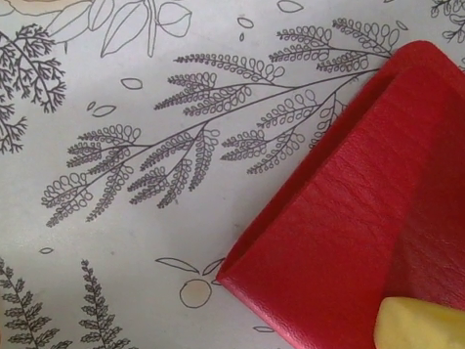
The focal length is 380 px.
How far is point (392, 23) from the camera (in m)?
0.10
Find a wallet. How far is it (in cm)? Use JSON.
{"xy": [378, 218], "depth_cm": 9.0}
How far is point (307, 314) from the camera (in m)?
0.09
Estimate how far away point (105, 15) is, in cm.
10.0
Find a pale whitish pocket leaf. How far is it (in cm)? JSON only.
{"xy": [129, 21], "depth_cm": 10.0}
